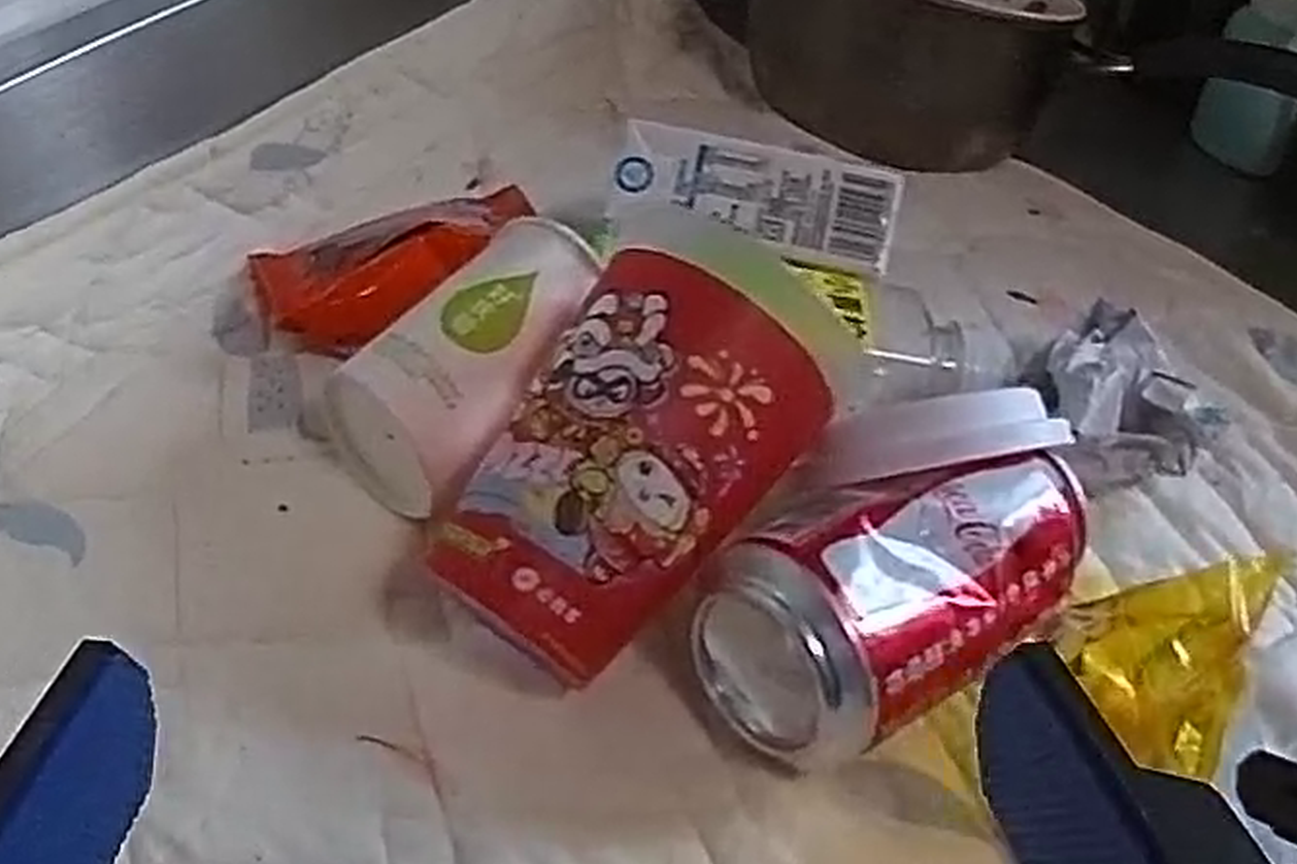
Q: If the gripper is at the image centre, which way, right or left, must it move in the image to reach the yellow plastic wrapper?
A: Right.
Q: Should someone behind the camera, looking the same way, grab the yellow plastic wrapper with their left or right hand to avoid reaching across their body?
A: Right.
